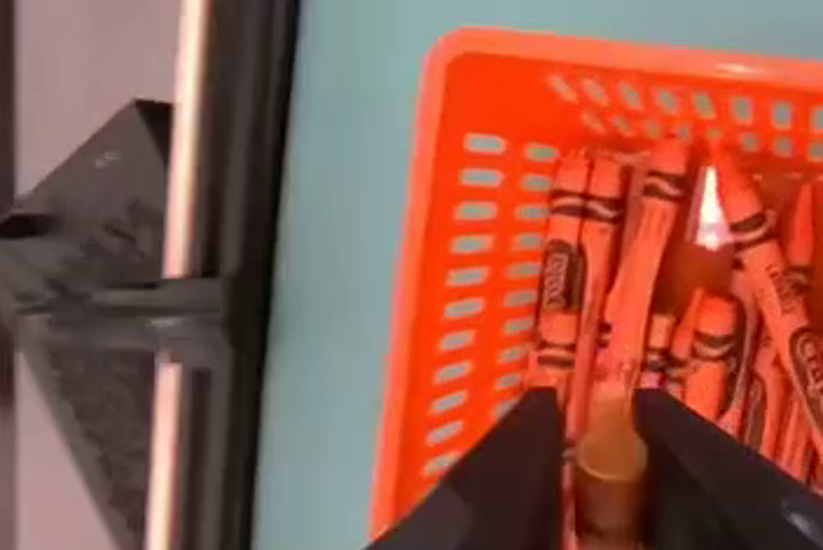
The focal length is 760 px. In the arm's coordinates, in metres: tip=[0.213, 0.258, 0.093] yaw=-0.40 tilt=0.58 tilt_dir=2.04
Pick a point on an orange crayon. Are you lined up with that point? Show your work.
Orange crayon: pixel (709, 370)
Going straight down, the gripper lands at: (693, 390)
Error right in the picture ≈ 0.003 m
Error up in the picture ≈ 0.003 m
Picture right, in the arm's axes = (cos(yaw), sin(yaw)) = (cos(-0.40), sin(-0.40)) = (0.921, -0.389)
Picture up, in the arm's axes = (-sin(yaw), cos(yaw)) = (0.389, 0.921)
Move = error right · picture right + error up · picture up = 0.003 · (0.921, -0.389) + 0.003 · (0.389, 0.921) = (0.004, 0.002) m
New position = tip + move = (0.213, 0.258) + (0.004, 0.002) = (0.217, 0.260) m
Length of the move = √(0.004² + 0.002²) = 0.004 m
Lined up (within 0.02 m)? 0.004 < 0.02, so yes
